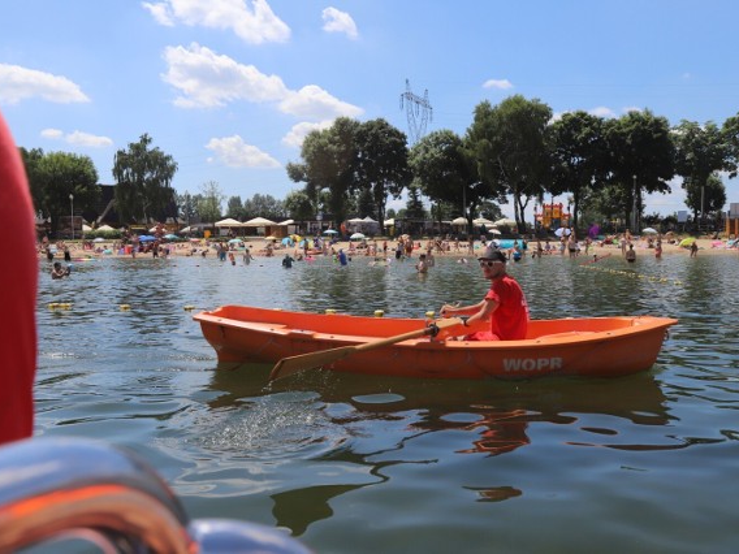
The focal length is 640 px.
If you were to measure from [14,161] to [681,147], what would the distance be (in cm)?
7726

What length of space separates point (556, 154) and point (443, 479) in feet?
209

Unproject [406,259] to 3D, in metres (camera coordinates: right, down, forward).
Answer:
(2.85, -1.35, 49.14)

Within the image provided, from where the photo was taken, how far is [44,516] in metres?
0.71

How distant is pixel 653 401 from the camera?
340 inches

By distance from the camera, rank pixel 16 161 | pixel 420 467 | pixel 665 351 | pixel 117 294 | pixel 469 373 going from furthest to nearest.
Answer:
pixel 117 294 → pixel 665 351 → pixel 469 373 → pixel 420 467 → pixel 16 161

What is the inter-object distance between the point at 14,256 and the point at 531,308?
17.9 metres

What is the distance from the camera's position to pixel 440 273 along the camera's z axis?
113ft

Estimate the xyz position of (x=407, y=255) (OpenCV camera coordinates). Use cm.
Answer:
(306, -171, 5108)

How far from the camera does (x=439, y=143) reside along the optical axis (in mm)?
70987

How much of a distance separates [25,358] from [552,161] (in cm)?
6612

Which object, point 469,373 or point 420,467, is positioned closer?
point 420,467

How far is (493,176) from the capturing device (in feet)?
211

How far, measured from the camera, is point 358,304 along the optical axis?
788 inches

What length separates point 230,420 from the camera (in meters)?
7.92

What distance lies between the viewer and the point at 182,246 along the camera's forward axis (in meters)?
67.5

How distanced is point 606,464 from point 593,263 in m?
36.4

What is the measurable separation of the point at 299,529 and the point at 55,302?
19.3 metres

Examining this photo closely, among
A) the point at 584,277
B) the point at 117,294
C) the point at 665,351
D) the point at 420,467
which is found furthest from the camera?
the point at 584,277

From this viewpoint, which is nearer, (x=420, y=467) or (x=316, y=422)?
(x=420, y=467)

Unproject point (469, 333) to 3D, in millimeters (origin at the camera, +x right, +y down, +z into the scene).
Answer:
(1663, 947, 10698)

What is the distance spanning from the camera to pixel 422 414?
815 centimetres

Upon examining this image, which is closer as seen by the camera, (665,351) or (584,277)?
(665,351)
